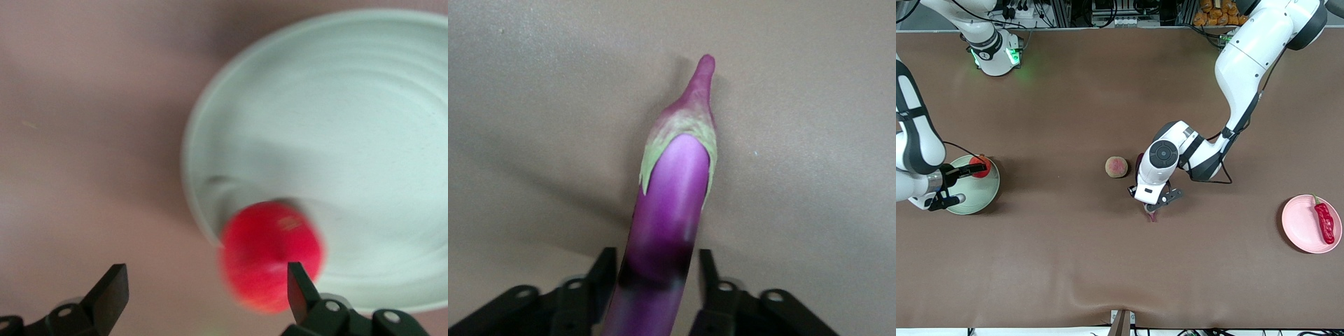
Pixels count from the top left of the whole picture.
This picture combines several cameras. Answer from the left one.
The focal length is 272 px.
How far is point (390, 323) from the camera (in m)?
0.09
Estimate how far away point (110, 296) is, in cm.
12.5
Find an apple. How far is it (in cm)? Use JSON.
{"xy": [270, 253], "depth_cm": 18.1}
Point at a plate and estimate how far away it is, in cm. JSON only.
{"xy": [364, 140], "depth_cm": 18.2}
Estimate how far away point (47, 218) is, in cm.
38.4
